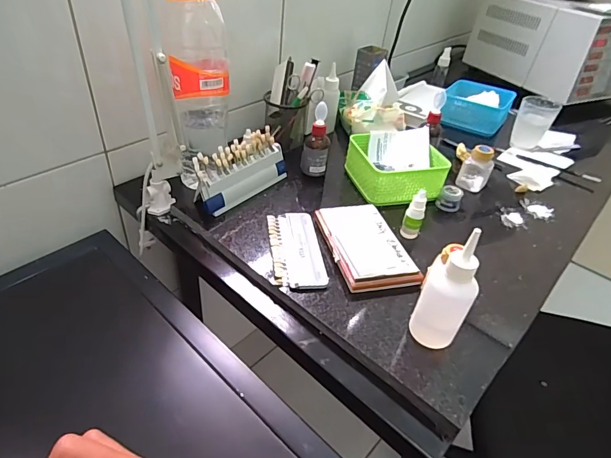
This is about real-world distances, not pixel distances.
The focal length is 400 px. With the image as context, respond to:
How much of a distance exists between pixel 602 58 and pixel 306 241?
102.4cm

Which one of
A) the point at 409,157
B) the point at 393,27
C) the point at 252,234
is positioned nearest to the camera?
the point at 252,234

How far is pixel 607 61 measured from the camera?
109.7 centimetres

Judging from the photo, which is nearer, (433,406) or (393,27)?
(433,406)

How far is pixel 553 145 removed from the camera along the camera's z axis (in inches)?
35.78

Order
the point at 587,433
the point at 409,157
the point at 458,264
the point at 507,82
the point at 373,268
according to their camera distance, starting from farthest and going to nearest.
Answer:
the point at 507,82 > the point at 587,433 > the point at 409,157 > the point at 373,268 > the point at 458,264

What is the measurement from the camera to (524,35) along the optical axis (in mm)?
1156

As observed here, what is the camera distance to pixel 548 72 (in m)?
1.122

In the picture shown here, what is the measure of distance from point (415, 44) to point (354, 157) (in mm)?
979

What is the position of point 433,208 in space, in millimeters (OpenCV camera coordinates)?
(208, -33, 673)

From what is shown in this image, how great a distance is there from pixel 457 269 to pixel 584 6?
1016 mm

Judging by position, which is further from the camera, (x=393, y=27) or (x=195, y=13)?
(x=393, y=27)

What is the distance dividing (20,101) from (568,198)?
119.6 cm

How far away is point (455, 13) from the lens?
4.550 feet

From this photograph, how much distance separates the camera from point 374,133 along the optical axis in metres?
0.721

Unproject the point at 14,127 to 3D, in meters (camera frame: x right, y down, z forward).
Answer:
(-0.705, -0.246, 0.901)

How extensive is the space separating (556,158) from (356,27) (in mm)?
594

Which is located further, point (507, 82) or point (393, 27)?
point (507, 82)

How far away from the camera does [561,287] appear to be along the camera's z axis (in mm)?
1679

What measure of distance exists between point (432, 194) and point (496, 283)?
0.612 feet

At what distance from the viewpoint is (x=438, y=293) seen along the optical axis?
1.327 ft

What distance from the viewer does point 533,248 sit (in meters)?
0.604

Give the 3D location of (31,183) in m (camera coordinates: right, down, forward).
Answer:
(-0.543, -0.090, 0.740)
